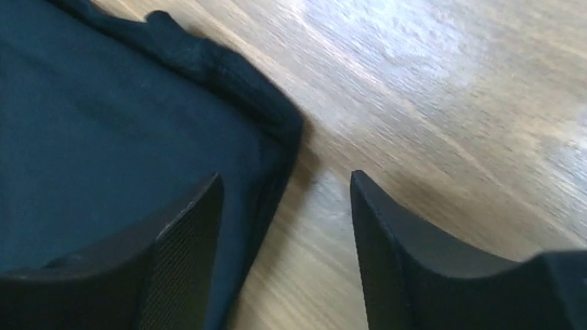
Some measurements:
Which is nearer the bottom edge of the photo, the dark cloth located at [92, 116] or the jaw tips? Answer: The jaw tips.
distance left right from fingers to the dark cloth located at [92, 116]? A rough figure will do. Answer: 10 cm left.
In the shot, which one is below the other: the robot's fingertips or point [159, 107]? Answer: The robot's fingertips.
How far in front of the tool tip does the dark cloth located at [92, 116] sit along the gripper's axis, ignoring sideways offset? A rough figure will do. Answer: 7 cm.
